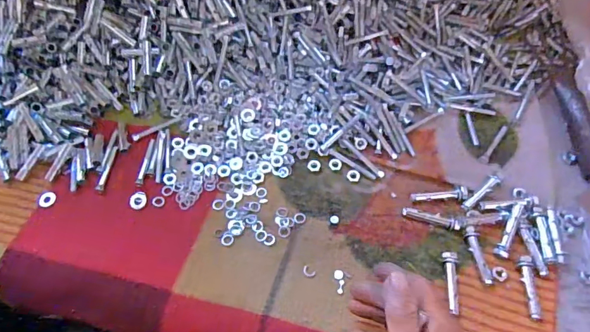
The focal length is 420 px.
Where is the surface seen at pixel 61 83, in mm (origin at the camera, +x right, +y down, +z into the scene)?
(-270, -95, 486)

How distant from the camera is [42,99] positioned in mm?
472

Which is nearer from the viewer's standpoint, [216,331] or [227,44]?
[216,331]

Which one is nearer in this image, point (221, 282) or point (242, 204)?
point (221, 282)

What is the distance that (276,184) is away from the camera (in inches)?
17.69

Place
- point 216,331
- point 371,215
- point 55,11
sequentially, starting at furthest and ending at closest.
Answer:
point 55,11 → point 371,215 → point 216,331

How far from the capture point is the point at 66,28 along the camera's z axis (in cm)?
49.5

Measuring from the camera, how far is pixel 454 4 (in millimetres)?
562

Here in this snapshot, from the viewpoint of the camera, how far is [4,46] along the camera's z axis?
1.619ft

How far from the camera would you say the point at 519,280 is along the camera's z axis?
1.288 ft

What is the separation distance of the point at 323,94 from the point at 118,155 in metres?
0.237

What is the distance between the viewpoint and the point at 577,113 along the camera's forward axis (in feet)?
1.491

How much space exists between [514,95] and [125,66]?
460 millimetres

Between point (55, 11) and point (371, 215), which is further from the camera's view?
point (55, 11)

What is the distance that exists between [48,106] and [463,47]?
49.1 centimetres

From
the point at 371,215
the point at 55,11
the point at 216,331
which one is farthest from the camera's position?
the point at 55,11

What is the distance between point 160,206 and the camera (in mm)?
434

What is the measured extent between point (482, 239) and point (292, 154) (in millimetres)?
210

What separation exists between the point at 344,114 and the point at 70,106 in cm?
31.7

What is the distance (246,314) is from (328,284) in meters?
0.080

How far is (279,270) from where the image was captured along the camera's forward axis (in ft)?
1.317

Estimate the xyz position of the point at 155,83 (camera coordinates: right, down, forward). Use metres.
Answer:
(-0.163, -0.097, 0.492)

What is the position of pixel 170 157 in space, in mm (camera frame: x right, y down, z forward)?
(-135, -9, 458)
